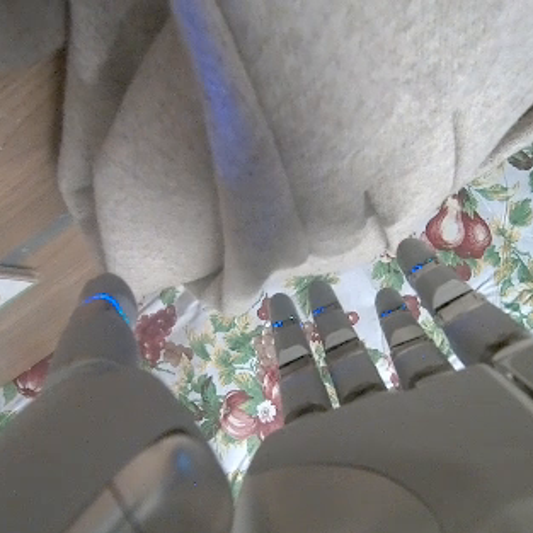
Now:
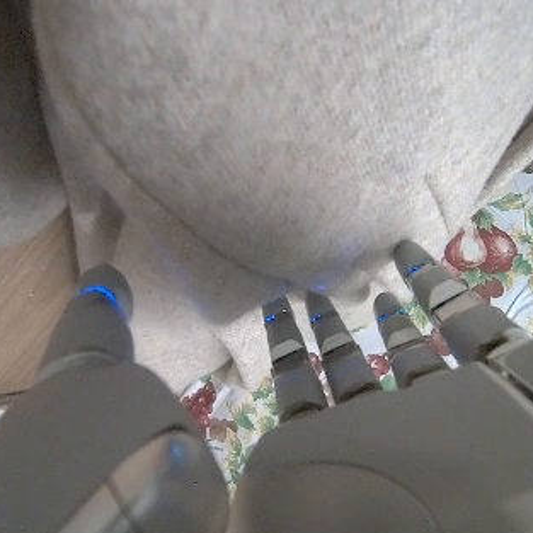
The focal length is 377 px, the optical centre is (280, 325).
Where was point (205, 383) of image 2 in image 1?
[166, 306]
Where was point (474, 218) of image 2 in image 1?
[459, 199]
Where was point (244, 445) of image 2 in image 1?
[198, 377]
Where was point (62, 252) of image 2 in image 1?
[43, 108]
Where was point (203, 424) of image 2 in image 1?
[158, 345]
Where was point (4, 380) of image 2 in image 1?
out of view
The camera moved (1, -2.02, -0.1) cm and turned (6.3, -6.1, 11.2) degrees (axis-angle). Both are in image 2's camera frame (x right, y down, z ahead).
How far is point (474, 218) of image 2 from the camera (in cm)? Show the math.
Match in image 1: (459, 199)
Lens distortion: small, but non-square pixels can throw off triangulation
Depth: about 53.3 cm
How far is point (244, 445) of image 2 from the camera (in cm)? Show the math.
Match in image 1: (198, 377)
Lens distortion: small, but non-square pixels can throw off triangulation
Depth: about 57.4 cm
